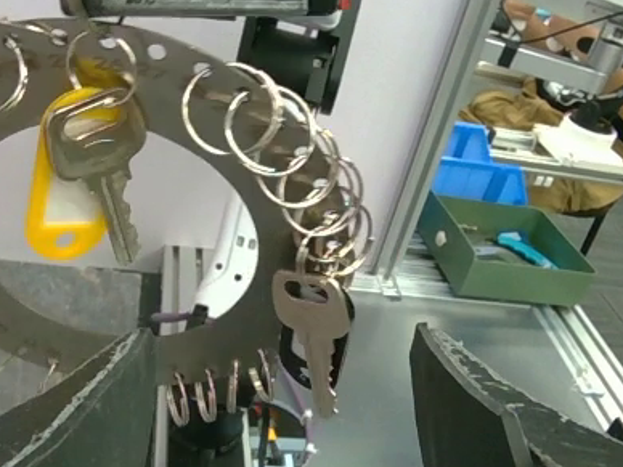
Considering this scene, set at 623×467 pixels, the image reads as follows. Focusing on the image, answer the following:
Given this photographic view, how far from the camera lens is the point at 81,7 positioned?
0.149 meters

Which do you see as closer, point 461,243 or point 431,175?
point 431,175

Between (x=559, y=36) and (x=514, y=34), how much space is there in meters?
0.057

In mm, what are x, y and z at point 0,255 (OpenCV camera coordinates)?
(-382, 28, 838)

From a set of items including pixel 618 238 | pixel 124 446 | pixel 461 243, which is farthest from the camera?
pixel 618 238

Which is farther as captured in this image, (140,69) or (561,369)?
(561,369)

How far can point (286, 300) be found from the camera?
0.185m

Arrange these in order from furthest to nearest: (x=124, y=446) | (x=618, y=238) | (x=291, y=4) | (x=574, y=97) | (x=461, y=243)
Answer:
(x=618, y=238)
(x=574, y=97)
(x=461, y=243)
(x=291, y=4)
(x=124, y=446)

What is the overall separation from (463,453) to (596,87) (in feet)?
2.938

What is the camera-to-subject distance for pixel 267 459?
649mm

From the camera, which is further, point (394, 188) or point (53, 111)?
point (394, 188)

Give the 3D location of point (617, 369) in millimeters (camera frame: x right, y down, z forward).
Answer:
(393, 176, 894)

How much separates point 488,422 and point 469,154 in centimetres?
113.0

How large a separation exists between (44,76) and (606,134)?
1427mm

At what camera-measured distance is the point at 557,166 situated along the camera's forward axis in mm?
1402

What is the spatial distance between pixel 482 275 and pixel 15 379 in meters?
0.589

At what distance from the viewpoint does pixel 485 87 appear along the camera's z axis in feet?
5.963

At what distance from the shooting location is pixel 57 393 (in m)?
0.102

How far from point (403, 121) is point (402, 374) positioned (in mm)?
301

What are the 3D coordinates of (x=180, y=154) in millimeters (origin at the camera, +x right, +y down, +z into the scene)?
(-155, -93, 821)

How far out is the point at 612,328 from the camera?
2454 millimetres

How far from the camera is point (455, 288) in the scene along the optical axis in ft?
3.103

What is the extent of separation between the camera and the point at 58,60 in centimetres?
15.5
